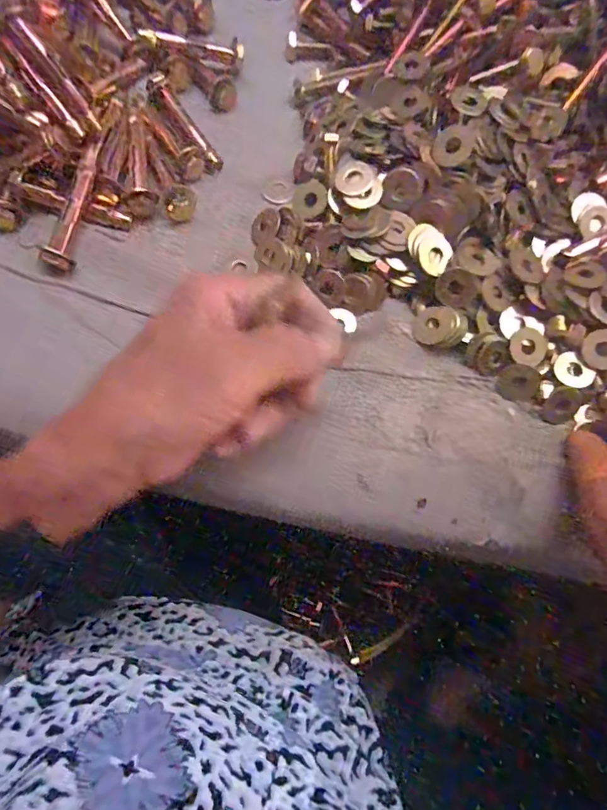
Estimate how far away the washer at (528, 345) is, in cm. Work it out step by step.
Opposite edges: (528, 326), (528, 366)
Actual size ≈ 2.1 cm
Apparent size = 366 − 326 = 40 px
Focal length ≈ 490 px
Depth = focal length × actual size ÷ apparent size = 490 × 2.1 ÷ 40 = 25.7 cm
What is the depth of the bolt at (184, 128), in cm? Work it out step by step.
Opposite edges: (150, 78), (215, 172)
Actual size ≈ 6.9 cm
Apparent size = √((215 − 150)² + (172 − 78)²) = 114 px
Depth = focal length × actual size ÷ apparent size = 490 × 6.9 ÷ 114 = 29.7 cm
